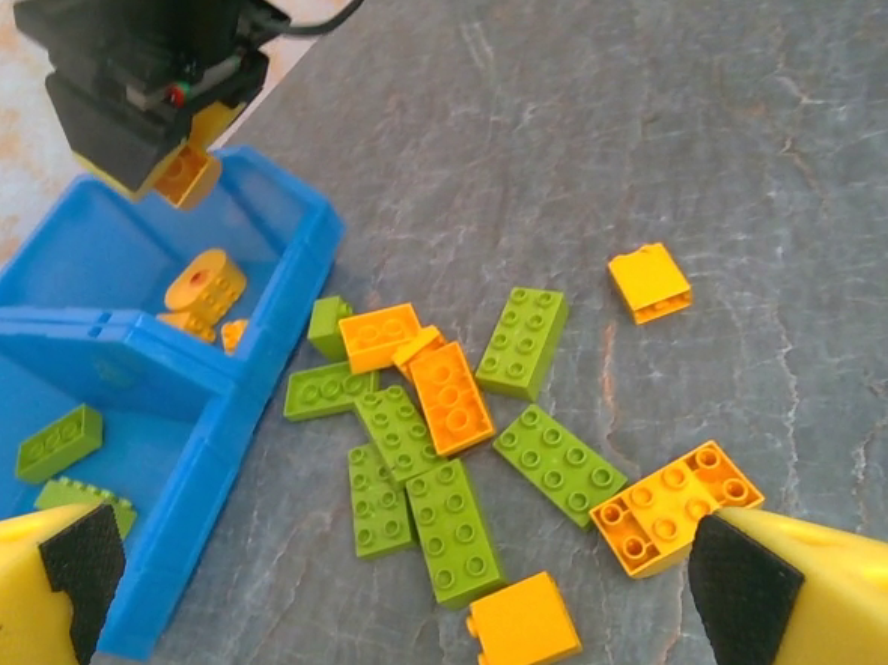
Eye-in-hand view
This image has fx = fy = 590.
Of the long green brick at pixel (518, 357) and the orange lego at pixel (649, 522), the object located farther from the end-effector's fingertips is the long green brick.
Increasing the gripper's distance from the olive-green lego at pixel (572, 474) requires a lateral move to the left.
Looking at the image, the long green brick at pixel (518, 357) is positioned relative to the olive-green lego at pixel (572, 474) in this vertical direction: up.
